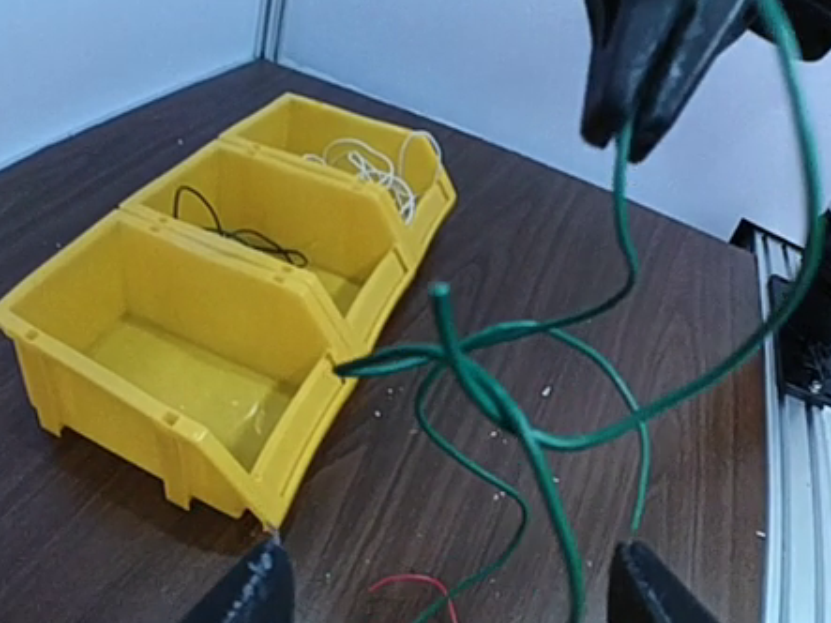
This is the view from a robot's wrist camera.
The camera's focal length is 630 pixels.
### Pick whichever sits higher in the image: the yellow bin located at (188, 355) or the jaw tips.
The yellow bin located at (188, 355).

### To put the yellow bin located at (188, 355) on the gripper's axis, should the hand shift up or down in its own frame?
Down.

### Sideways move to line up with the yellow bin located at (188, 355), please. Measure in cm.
16.8 cm left.

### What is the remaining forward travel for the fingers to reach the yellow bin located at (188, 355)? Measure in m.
0.253 m.

